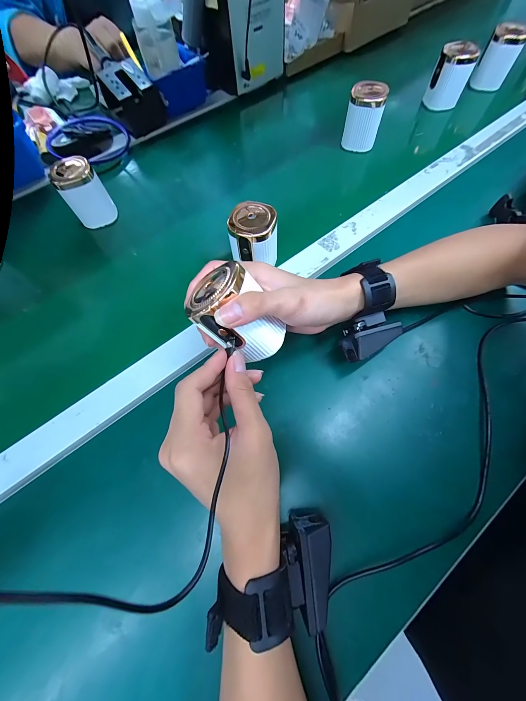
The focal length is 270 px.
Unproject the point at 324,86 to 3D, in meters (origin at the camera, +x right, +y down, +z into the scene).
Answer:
(0.133, -0.571, 0.574)

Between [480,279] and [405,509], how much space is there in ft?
0.79

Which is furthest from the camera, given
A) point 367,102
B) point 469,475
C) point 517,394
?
point 367,102

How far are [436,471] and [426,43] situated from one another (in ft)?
3.16

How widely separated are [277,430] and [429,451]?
15.3 centimetres

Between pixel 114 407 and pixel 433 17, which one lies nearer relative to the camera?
pixel 114 407

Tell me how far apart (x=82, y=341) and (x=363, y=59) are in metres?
0.91

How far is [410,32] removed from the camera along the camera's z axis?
644 mm

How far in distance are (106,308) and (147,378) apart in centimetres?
43.0

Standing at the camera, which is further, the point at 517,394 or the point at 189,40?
the point at 189,40

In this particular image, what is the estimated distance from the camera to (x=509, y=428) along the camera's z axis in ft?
0.89

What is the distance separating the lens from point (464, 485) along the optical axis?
247 mm

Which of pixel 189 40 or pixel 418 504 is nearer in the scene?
pixel 418 504

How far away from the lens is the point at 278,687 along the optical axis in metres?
0.16

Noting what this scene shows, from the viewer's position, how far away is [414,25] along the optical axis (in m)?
0.65

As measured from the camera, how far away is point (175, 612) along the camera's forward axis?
0.31 meters

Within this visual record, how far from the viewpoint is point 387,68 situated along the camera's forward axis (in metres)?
0.64

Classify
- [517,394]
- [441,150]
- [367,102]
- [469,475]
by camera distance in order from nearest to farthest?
[469,475] < [517,394] < [367,102] < [441,150]

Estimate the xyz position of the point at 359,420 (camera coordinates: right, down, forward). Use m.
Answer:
(0.104, 0.075, 0.285)

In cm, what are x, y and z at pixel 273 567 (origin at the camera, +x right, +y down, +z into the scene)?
(0.7, 14.0, 17.1)

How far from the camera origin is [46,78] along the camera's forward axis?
55.0 cm

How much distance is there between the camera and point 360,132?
16.92 inches

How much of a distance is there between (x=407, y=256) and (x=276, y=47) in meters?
0.55
